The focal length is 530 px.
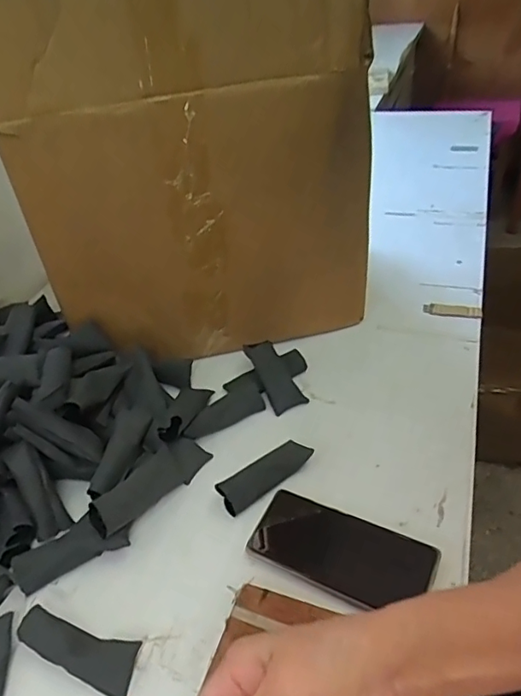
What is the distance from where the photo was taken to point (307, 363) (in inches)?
27.05

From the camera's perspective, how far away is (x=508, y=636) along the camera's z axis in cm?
28.8

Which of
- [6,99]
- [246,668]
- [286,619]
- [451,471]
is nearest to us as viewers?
[246,668]

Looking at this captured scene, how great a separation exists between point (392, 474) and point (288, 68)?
450 millimetres

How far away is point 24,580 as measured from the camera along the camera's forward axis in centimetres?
49.2

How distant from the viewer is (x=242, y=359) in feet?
2.260

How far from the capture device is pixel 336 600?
0.459 meters

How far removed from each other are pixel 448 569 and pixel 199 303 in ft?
1.353

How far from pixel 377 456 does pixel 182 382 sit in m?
0.256

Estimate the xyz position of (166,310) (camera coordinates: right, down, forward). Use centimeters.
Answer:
(-12.1, -4.8, 68.5)

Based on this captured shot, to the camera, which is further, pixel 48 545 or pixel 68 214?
pixel 68 214

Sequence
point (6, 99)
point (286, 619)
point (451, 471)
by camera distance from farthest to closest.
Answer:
point (451, 471) → point (6, 99) → point (286, 619)

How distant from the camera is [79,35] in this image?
1.729 feet

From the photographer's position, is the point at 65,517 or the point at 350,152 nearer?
the point at 65,517

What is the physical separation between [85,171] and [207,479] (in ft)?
1.149

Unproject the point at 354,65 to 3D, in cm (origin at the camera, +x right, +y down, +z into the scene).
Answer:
(9.3, -28.2, 53.4)

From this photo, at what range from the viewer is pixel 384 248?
100.1 cm

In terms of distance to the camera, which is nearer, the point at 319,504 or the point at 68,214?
the point at 319,504

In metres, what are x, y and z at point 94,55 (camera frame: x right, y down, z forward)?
(-0.169, -0.298, 0.544)

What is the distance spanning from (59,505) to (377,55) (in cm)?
185.0

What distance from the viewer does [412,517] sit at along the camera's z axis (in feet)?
1.688

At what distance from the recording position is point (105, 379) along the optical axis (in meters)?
0.592

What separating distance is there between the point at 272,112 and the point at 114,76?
0.556 ft
